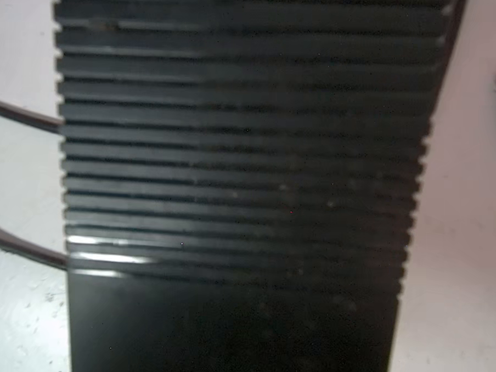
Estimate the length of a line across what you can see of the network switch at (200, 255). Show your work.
Actual span ~ 6.3 cm
Opposite edges: (67, 255), (406, 255)
Span in pixels = 406 - 67 = 339 px
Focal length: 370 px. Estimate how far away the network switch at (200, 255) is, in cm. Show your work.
Depth = focal length * actual span / span in pixels = 370 * 6.3 / 339 = 6.9 cm
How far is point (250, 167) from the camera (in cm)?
6.6
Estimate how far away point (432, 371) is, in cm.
19.5
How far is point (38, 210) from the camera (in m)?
0.228
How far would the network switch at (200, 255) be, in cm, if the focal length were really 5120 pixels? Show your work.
Depth = focal length * actual span / span in pixels = 5120 * 6.3 / 339 = 95.2 cm
